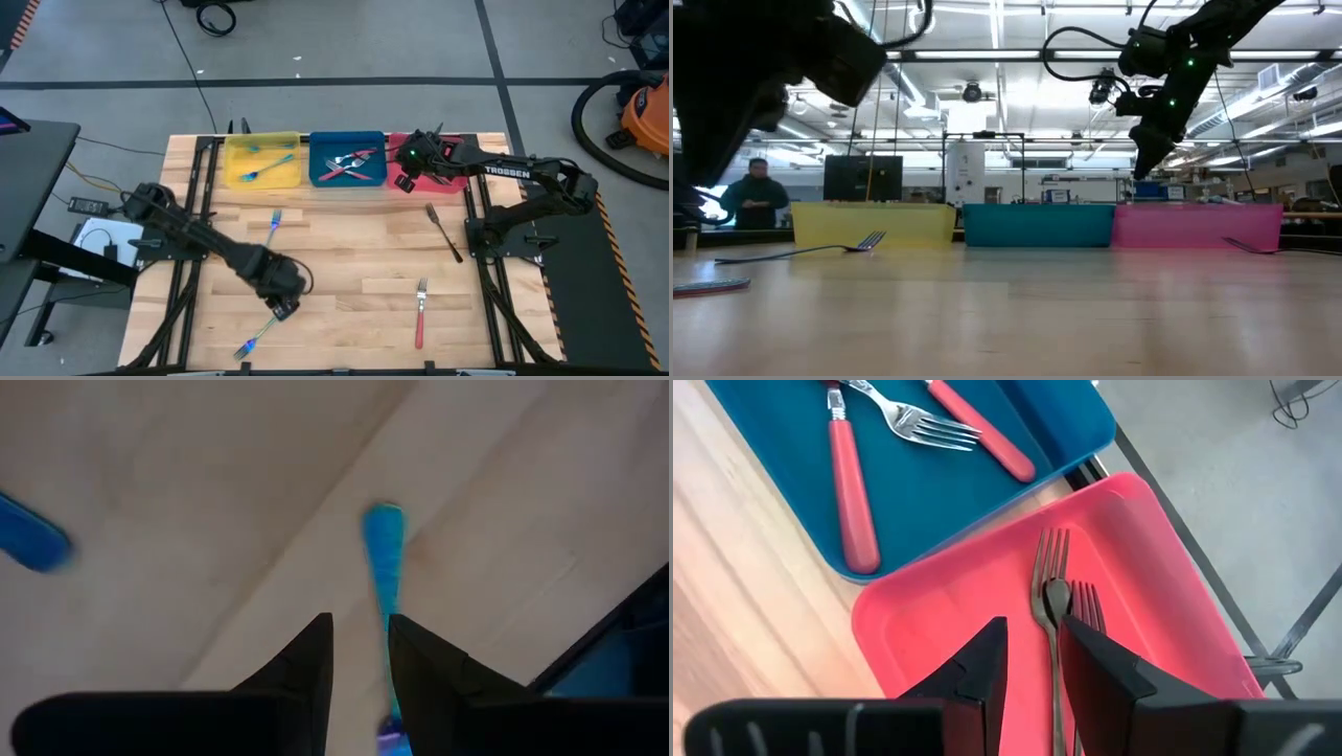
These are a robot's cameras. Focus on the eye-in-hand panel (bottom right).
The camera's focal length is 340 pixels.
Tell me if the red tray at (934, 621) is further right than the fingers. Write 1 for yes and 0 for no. 0
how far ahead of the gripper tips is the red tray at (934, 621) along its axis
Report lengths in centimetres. Approx. 9.6 centimetres.
